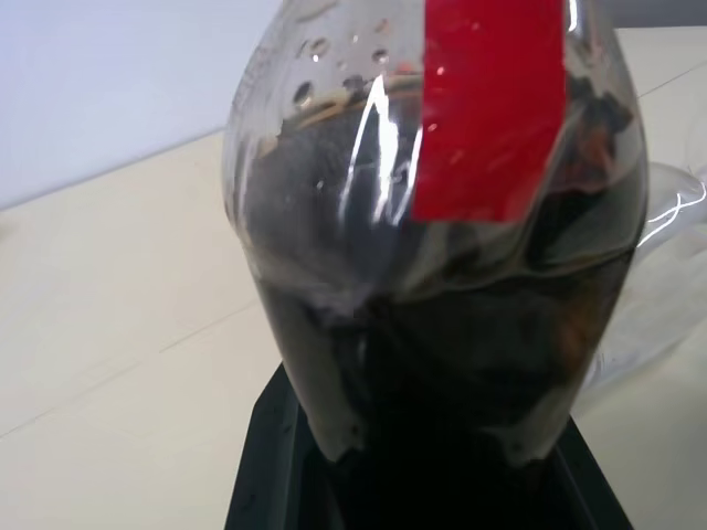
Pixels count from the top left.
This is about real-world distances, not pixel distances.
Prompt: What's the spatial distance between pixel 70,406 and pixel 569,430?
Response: Estimated: 9.2 inches.

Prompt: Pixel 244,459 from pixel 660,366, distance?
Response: That's roughly 7.6 inches.

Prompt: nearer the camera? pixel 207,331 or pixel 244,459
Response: Pixel 244,459 is the nearer one.

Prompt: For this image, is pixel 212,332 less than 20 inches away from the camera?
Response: Yes.

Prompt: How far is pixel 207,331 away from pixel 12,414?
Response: Just about 4.0 inches.

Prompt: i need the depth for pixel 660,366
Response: Pixel 660,366 sits about 7.2 inches away.

